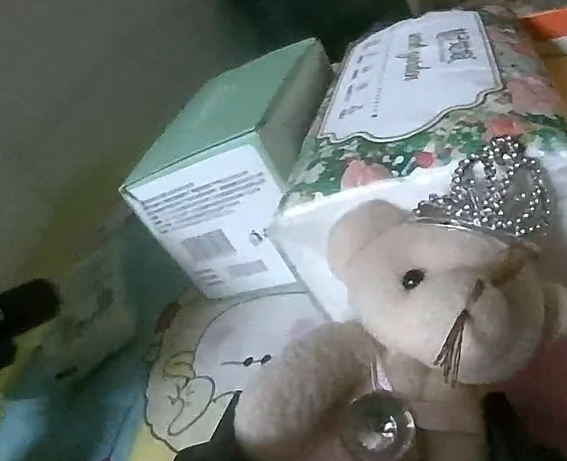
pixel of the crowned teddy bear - column 384, row 367
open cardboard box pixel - No open cardboard box in this image
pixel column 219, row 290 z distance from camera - 20.1 cm
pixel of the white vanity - White vanity not visible
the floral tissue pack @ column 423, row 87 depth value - 13.8 cm
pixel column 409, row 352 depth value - 9.1 cm
